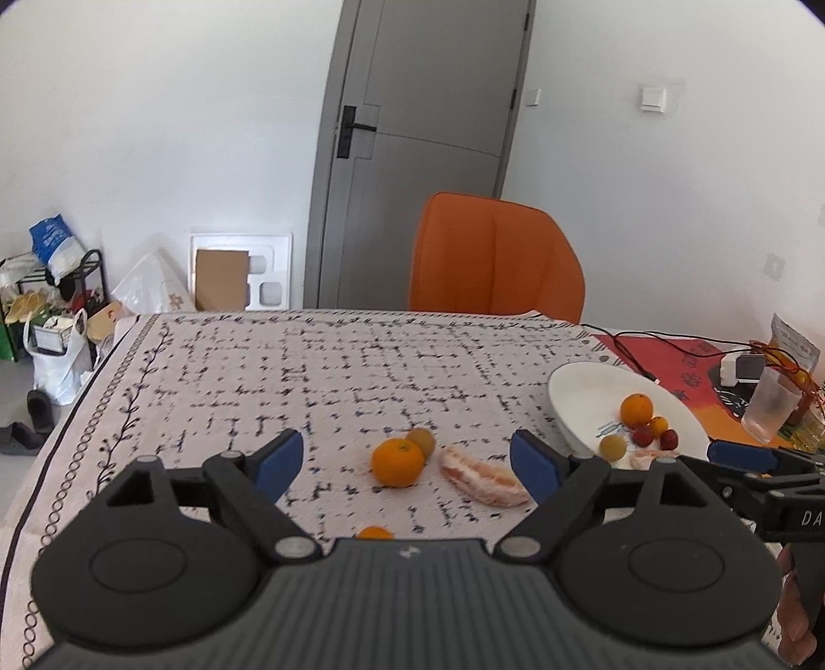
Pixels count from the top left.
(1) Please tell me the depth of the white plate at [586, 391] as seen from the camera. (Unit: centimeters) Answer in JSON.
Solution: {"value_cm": 41.1}
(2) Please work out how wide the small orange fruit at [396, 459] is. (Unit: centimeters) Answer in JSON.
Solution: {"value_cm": 3.9}
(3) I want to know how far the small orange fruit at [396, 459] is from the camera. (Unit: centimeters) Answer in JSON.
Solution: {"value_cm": 26.9}
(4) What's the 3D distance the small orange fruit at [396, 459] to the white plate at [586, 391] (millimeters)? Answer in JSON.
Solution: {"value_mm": 259}
